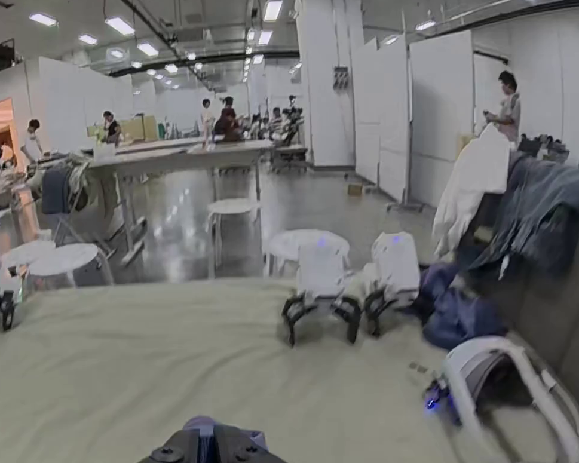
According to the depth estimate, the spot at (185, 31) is 6.53 m from the camera.
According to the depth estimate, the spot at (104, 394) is 0.47 m from the camera.
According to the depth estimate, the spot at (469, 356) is 0.48 m from the camera.
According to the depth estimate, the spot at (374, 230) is 2.95 m from the camera.
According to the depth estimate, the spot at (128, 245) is 2.39 m from the camera.
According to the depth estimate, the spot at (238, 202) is 1.94 m from the camera.
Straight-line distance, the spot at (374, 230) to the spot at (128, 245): 2.05 m.
